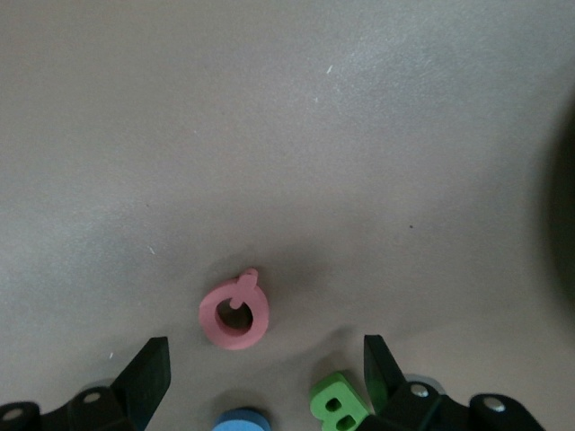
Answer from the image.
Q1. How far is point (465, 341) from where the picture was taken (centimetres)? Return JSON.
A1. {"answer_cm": 17.0}

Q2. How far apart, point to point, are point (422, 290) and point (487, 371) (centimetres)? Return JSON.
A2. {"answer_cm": 5.4}

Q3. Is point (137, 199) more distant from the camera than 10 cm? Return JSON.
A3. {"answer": true}

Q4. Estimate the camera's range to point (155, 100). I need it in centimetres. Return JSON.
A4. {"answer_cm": 15.7}

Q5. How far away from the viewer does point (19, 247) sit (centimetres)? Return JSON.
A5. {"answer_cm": 16.7}

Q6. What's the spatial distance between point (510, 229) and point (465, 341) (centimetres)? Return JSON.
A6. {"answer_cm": 5.9}

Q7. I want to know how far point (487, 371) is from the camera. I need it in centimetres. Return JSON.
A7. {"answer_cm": 17.2}

